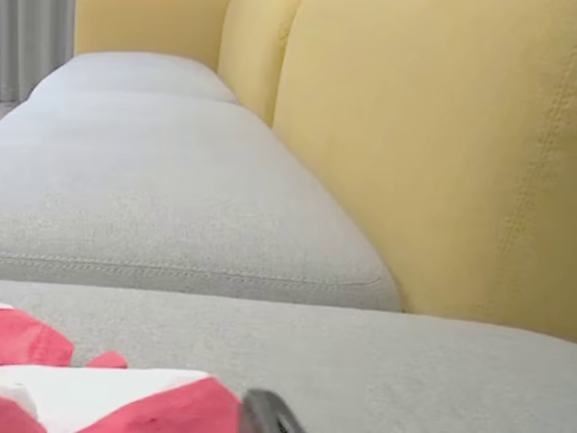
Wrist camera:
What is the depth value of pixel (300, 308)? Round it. Roughly 19 inches
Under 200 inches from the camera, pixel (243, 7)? Yes
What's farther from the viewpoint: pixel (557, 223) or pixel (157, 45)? Pixel (157, 45)
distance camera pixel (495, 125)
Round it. Roughly 26 inches
